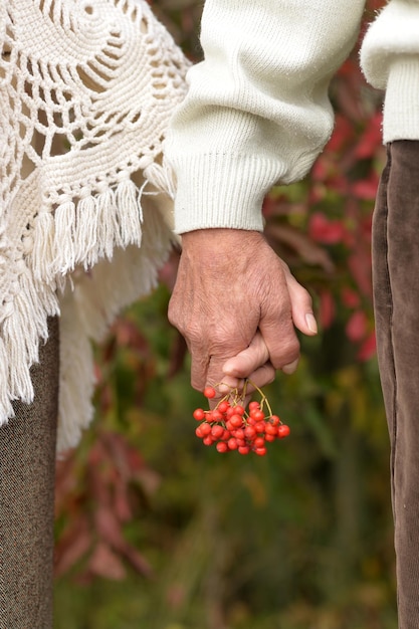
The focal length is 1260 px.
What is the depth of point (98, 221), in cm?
110.4
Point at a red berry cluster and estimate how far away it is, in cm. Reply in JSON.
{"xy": [238, 424], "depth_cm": 104.0}
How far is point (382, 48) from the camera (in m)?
0.948
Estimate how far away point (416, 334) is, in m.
0.942
